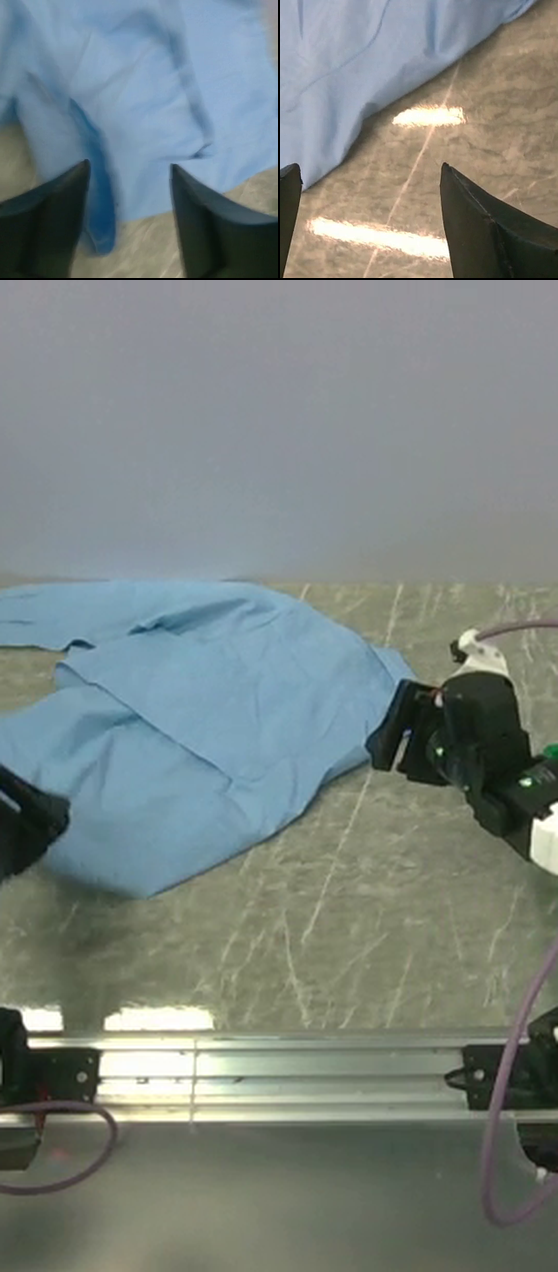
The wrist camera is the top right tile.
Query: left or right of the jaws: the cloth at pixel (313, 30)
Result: Left.
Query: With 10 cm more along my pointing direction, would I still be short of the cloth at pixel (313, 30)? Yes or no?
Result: Yes.
